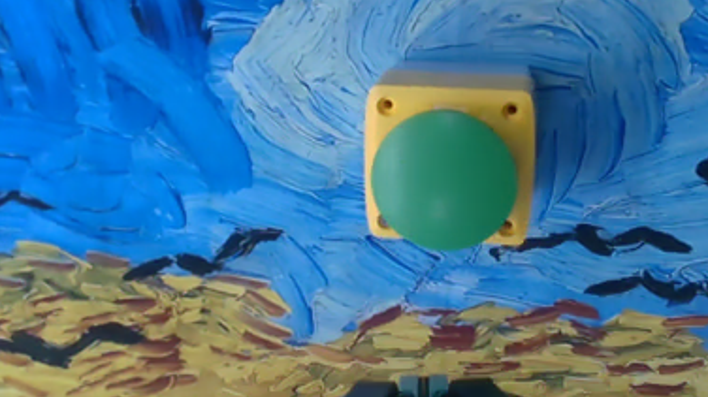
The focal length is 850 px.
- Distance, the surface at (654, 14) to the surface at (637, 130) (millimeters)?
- My estimate is 57 millimeters.
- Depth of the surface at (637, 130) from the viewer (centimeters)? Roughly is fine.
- 40 centimeters.
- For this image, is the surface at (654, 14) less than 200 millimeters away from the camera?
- no
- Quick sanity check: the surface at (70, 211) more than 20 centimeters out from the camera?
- yes
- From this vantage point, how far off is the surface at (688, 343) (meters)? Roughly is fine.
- Somewhere near 0.43 meters.
